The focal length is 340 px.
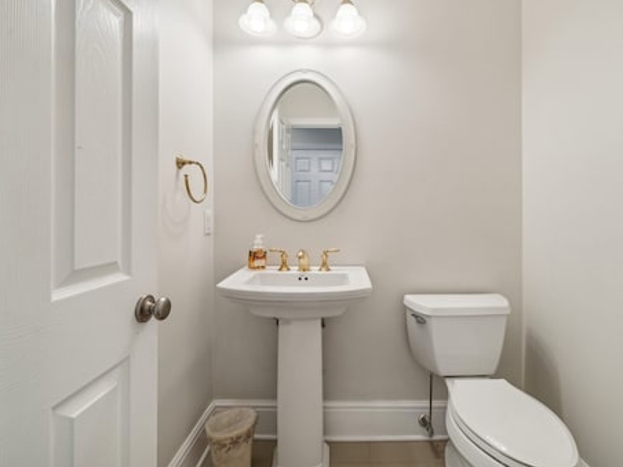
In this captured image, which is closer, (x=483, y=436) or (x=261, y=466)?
(x=483, y=436)

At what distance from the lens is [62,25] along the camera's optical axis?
0.56 meters

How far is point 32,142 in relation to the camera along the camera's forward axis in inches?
19.8

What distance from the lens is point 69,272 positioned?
586mm

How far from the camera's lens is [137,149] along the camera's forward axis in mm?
738

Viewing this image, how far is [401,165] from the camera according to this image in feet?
5.33

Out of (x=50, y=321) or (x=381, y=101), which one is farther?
(x=381, y=101)

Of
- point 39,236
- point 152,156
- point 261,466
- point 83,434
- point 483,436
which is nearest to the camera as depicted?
point 39,236

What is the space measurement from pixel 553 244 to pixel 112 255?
60.7 inches

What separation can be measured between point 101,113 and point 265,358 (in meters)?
1.37

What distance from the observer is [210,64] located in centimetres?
165

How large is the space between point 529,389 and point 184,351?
1.55 meters

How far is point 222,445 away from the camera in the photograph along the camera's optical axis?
1379 millimetres

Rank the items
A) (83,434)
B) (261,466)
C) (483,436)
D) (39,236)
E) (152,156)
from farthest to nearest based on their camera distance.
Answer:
(261,466)
(483,436)
(152,156)
(83,434)
(39,236)

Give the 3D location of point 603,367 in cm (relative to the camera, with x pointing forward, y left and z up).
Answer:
(109, -99, -45)

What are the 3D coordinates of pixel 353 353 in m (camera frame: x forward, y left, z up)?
(1.68, -0.22, -0.58)

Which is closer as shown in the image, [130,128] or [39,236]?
[39,236]

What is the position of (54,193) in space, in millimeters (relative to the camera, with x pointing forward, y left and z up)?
(556, 391, 63)

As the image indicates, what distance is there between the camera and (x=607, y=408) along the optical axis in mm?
1073

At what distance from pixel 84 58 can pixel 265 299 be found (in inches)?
33.4

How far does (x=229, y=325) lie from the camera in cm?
173

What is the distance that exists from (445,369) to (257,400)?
91 centimetres

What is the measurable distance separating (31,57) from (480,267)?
169 cm
